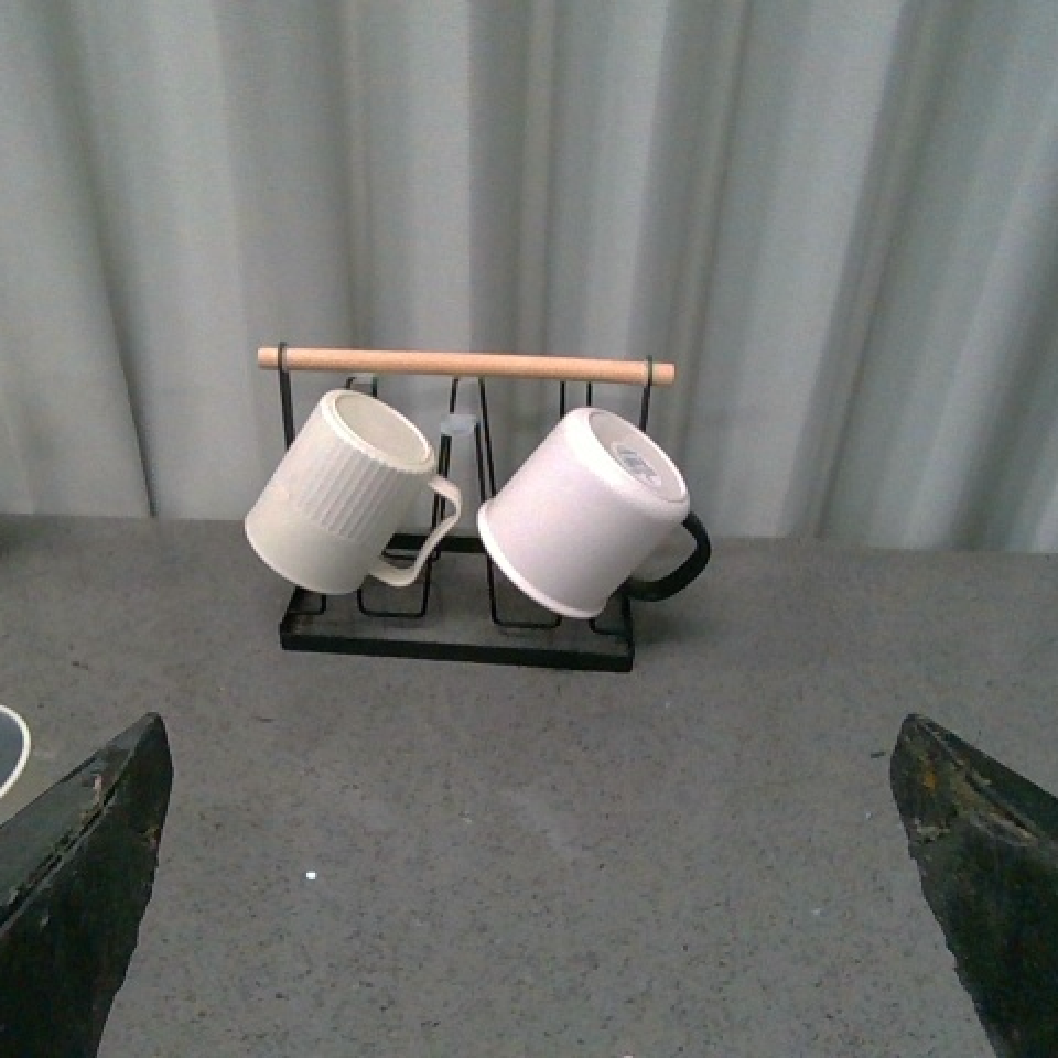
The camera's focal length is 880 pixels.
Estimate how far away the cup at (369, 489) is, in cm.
52.2
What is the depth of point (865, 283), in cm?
61.1
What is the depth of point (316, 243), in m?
0.609
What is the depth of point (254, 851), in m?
0.430
